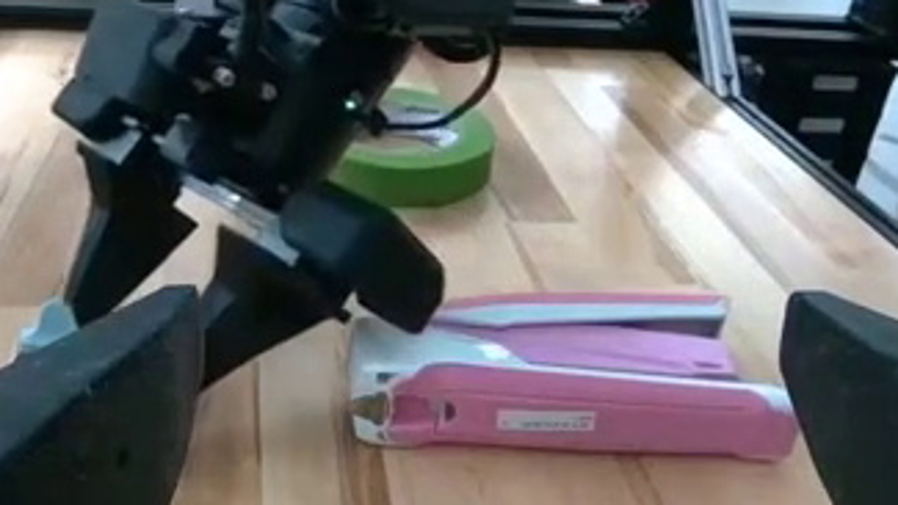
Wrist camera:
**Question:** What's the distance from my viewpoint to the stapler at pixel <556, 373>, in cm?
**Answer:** around 33.2 centimetres

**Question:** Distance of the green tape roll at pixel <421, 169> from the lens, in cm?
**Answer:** around 50.3 centimetres

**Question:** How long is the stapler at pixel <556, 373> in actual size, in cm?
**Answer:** around 15.4 centimetres

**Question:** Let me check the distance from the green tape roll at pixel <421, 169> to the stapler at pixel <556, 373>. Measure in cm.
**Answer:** around 19.6 centimetres

